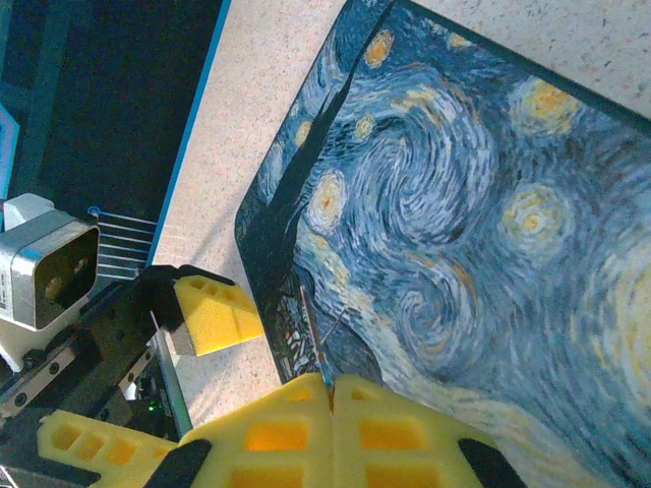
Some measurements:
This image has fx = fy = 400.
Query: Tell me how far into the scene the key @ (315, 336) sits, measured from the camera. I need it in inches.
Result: 5 inches
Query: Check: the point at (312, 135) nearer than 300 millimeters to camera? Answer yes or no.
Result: yes
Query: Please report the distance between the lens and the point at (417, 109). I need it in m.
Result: 0.11 meters
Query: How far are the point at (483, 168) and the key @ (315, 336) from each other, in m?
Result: 0.07 meters
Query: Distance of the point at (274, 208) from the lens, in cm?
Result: 18 centimeters
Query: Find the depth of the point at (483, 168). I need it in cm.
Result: 9 centimeters
